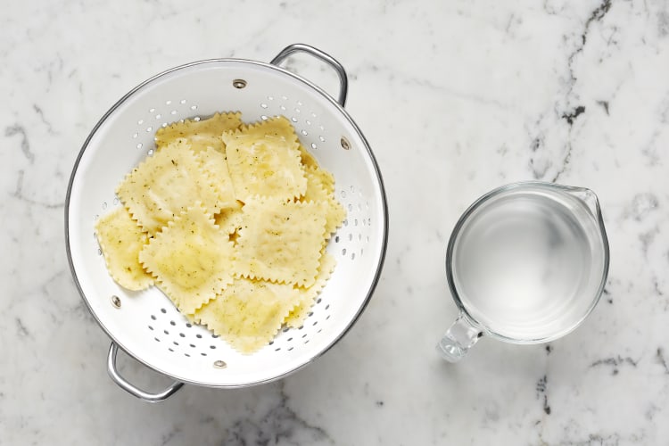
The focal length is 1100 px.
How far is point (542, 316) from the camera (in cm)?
83.0
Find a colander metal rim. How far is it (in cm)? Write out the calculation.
Location: (375, 173)
Endpoints: (76, 160), (378, 277)
Size in pixels = √((378 - 76)² + (277 - 160)²) = 324 px
True size ≈ 22.9 cm
Distance = focal length · true size / size in pixels = 1100 · 22.9 / 324 = 77.7 cm
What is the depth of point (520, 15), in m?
0.879
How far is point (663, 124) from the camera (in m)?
0.876
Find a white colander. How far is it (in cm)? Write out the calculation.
Location: (151, 306)
Endpoints: (145, 397), (303, 46)
Size in pixels = √((303 - 145)² + (397 - 46)²) = 385 px
True size ≈ 28.4 cm
Distance = focal length · true size / size in pixels = 1100 · 28.4 / 385 = 81.1 cm
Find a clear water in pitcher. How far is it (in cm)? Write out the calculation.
Location: (528, 263)
Endpoints: (485, 326), (574, 197)
Size in pixels = √((574 - 485)² + (326 - 197)²) = 157 px
True size ≈ 11.8 cm
Distance = focal length · true size / size in pixels = 1100 · 11.8 / 157 = 82.7 cm
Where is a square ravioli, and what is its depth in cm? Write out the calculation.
Location: (190, 260)
Endpoints: (187, 314), (193, 206)
Size in pixels = √((193 - 187)² + (314 - 206)²) = 108 px
True size ≈ 8.2 cm
Distance = focal length · true size / size in pixels = 1100 · 8.2 / 108 = 83.5 cm
